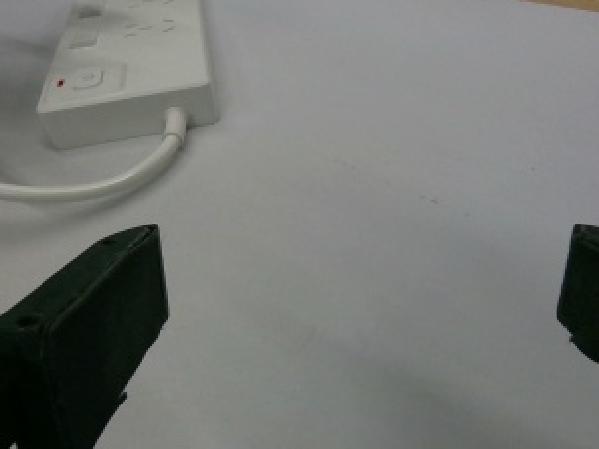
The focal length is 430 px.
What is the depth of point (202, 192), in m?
0.198
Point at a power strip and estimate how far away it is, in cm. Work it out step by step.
Location: (131, 68)
Edge pixels: (52, 66), (204, 40)
Span in the image = sqrt((204 - 52)**2 + (66 - 40)**2) = 154 px
Real span ~ 8.4 cm
Distance = focal length * real span / span in the image = 430 * 8.4 / 154 = 23.5 cm
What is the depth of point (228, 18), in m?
0.327
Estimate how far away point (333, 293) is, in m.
0.159
